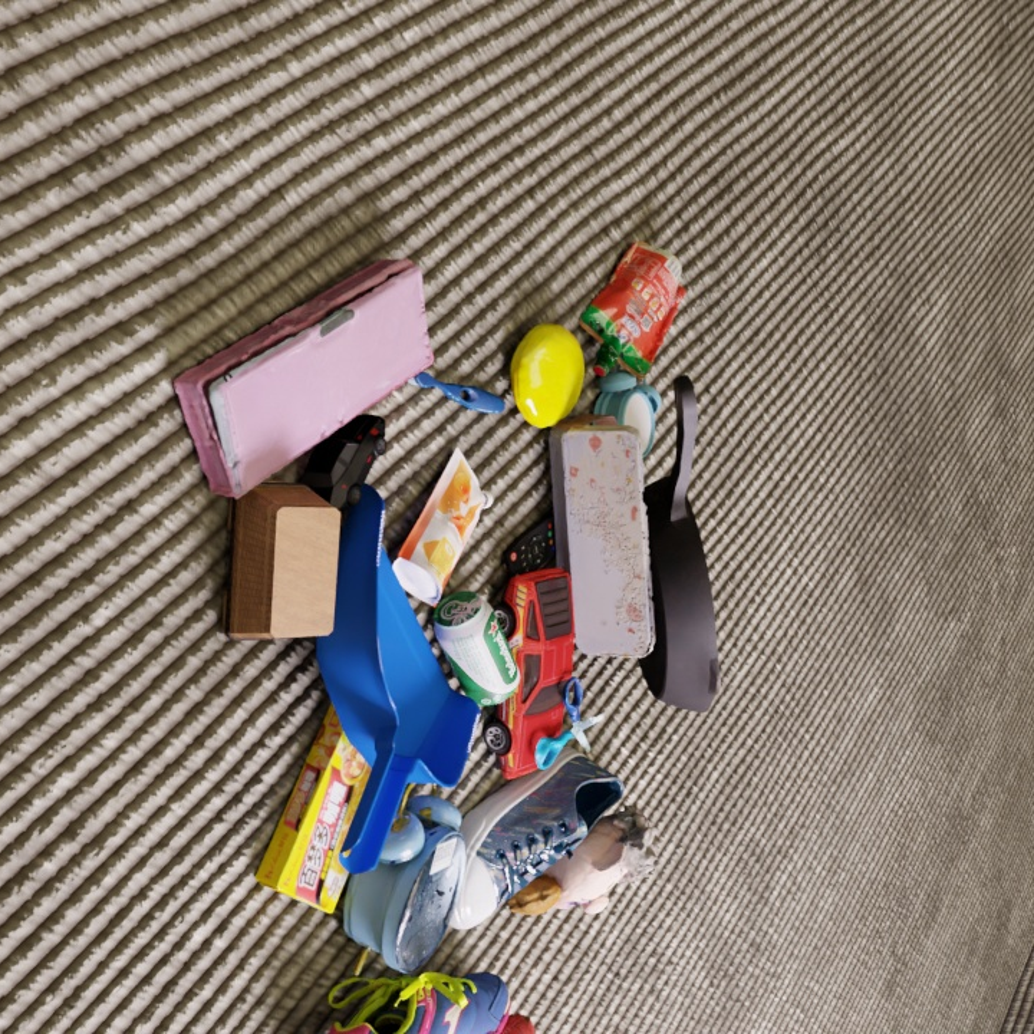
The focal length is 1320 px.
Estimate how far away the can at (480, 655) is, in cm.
112.5
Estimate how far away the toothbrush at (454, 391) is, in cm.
109.8
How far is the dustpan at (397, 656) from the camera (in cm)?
97.2
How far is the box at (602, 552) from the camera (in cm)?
122.6
